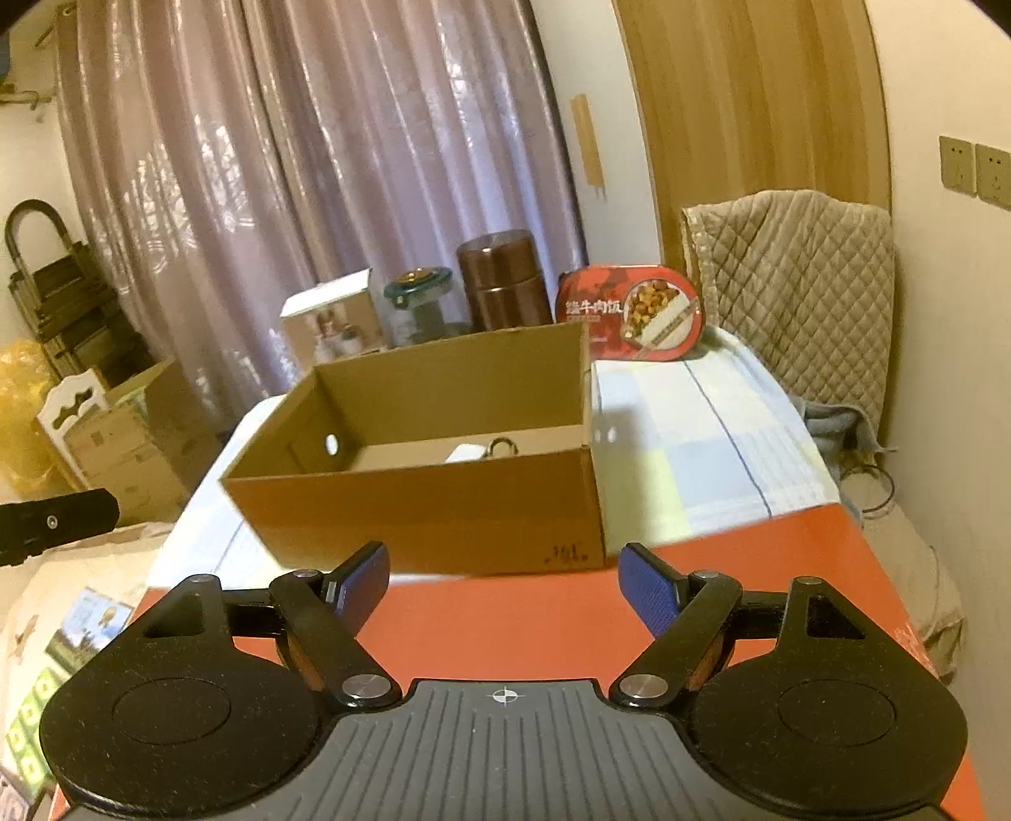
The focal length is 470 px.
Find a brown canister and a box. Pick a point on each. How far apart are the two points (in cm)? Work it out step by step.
Brown canister: at (507, 295), depth ≈ 60.6 cm
Box: at (377, 480), depth ≈ 33.8 cm
Gap across the image ≈ 23.9 cm
Depth gap = 60.6 - 33.8 = 26.8 cm
Total distance = √(gap across the image² + depth gap²) = √(23.9² + 26.8²) = 35.9 cm
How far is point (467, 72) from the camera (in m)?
1.083
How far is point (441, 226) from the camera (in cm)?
138.3
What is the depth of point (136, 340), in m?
1.543
